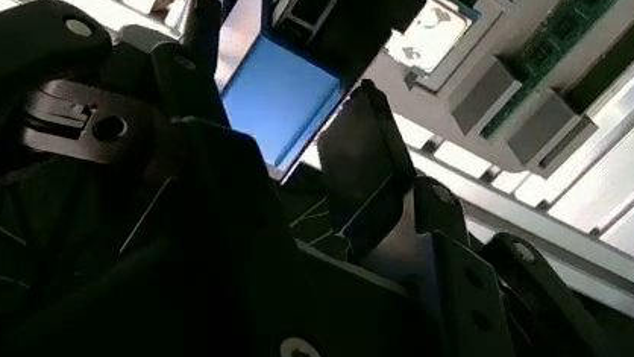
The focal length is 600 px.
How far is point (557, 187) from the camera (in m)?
0.331
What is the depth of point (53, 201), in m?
1.331
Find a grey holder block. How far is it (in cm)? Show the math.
Position in the image: (490, 91)
Edge pixels: (456, 120), (509, 72)
Span in the image = √((509 - 456)² + (120 - 72)²) = 72 px
True span ≈ 3.3 cm
Distance from the camera = focal length · true span / span in the image = 600 · 3.3 / 72 = 27.5 cm
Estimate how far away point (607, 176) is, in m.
0.326
